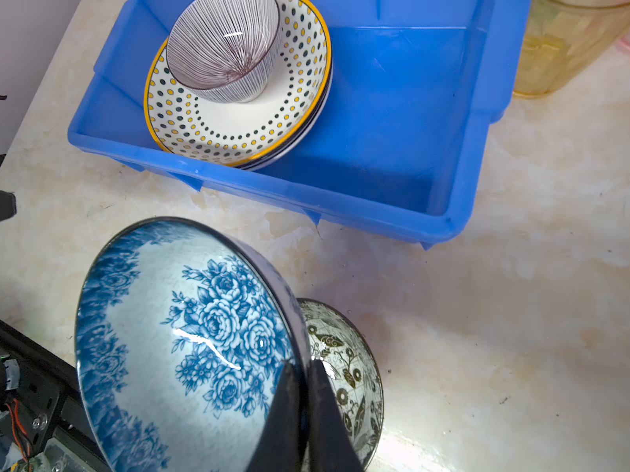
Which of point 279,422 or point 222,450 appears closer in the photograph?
point 279,422

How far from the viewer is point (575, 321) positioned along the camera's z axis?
207mm

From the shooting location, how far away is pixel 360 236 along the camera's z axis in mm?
258

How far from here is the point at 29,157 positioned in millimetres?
419

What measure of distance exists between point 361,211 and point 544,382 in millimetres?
184

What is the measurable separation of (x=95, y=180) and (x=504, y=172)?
502 millimetres

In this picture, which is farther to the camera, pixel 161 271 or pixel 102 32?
pixel 102 32

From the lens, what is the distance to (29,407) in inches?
11.77

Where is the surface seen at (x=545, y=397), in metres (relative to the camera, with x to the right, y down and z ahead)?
(0.164, 0.108, 0.203)

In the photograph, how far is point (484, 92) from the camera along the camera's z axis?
15.7cm

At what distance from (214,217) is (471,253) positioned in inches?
10.33

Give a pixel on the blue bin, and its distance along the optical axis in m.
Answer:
(344, 202), 0.165 m

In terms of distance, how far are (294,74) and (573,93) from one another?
0.836 ft

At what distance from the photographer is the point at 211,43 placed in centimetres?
26.7

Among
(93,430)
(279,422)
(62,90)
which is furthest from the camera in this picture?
(62,90)

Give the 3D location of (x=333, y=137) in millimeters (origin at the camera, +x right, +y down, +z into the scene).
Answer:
(19, -99, 280)

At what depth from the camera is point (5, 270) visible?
1.235 ft

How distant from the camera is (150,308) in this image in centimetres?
13.6
